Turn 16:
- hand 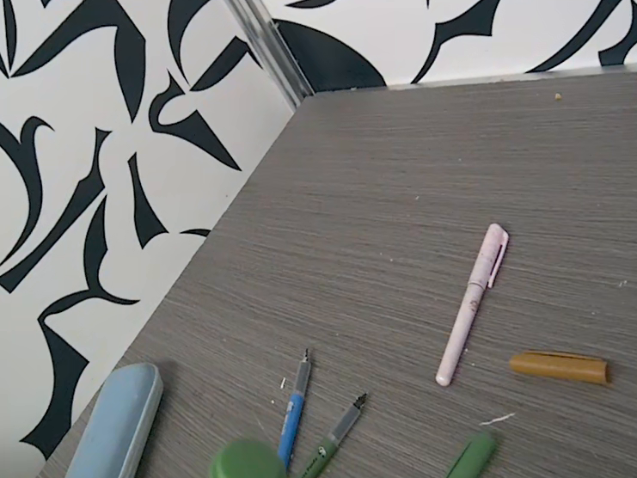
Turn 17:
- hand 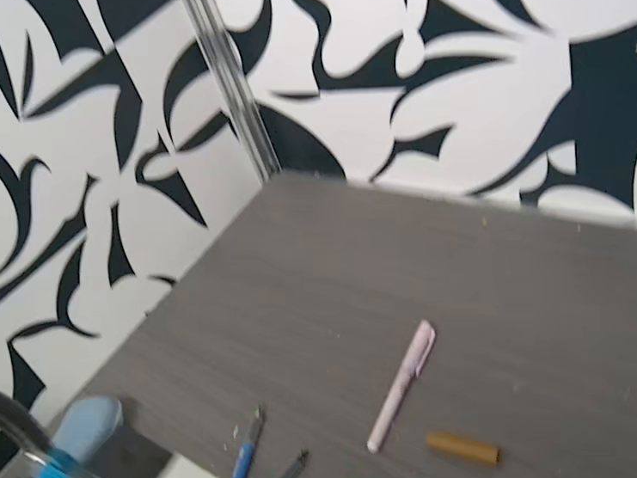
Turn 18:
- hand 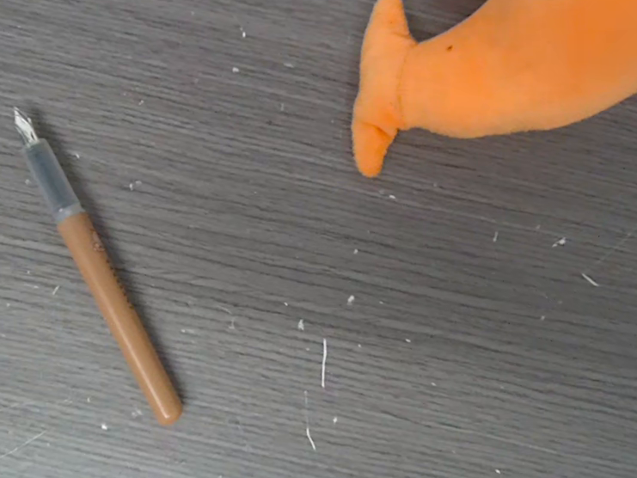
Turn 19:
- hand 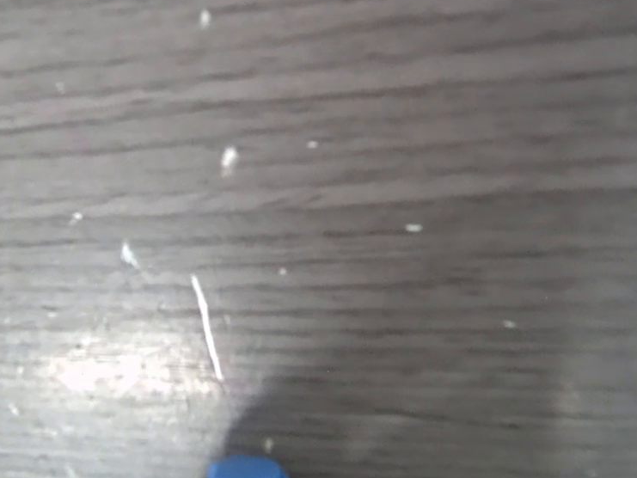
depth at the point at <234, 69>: 75 millimeters
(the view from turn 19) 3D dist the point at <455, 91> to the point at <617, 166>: 21 millimeters
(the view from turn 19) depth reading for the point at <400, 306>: 83 millimeters
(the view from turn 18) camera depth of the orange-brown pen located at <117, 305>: 206 millimeters
